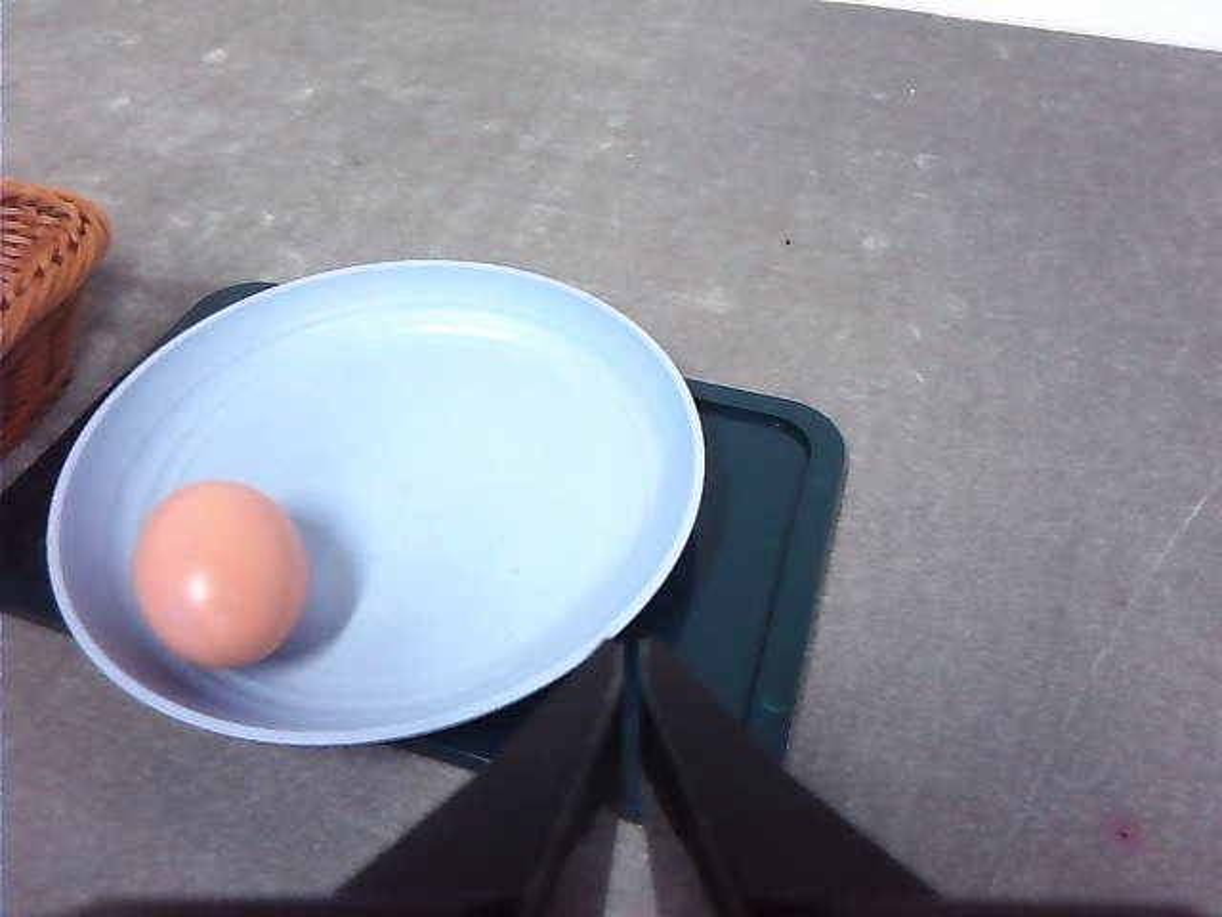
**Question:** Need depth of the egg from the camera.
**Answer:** 0.231 m

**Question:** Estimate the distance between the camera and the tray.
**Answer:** 0.268 m

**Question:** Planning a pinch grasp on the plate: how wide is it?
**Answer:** 0.193 m

